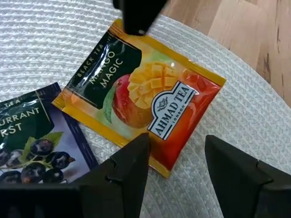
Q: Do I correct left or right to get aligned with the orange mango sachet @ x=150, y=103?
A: Relative to my fingers, the orange mango sachet @ x=150, y=103 is on my left.
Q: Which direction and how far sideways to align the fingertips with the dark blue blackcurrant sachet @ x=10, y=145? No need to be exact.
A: In the left-right direction, the dark blue blackcurrant sachet @ x=10, y=145 is displaced from the claw by 80 mm left.
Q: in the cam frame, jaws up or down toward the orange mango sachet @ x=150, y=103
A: To aim directly at the orange mango sachet @ x=150, y=103, the end effector must shift, in its own camera frame, up.
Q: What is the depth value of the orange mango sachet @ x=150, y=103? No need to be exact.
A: The range from the camera to the orange mango sachet @ x=150, y=103 is 104 mm.
